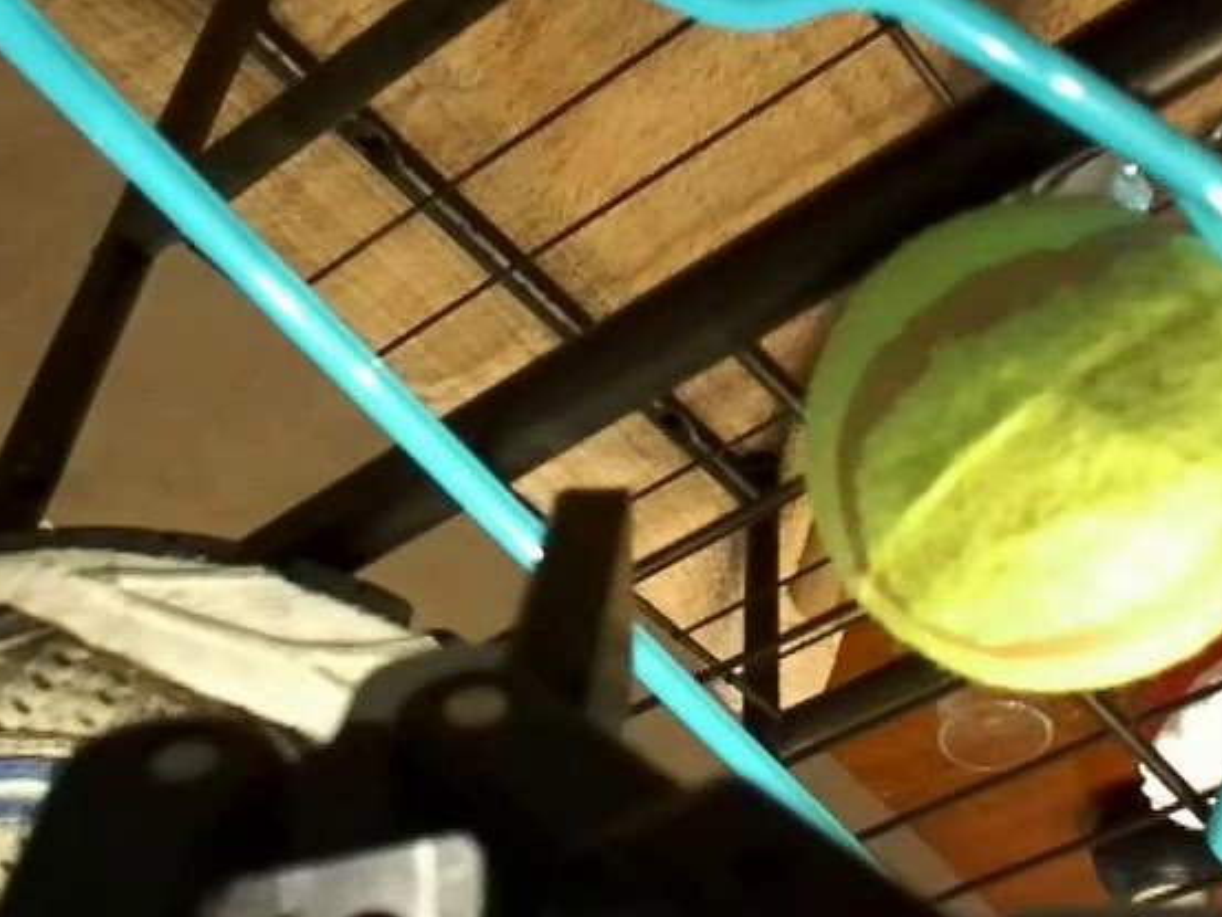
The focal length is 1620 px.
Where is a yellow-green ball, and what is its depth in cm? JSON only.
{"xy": [1061, 454], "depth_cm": 18.7}
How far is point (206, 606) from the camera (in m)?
0.23
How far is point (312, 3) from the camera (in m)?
0.55
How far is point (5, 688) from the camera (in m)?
0.21
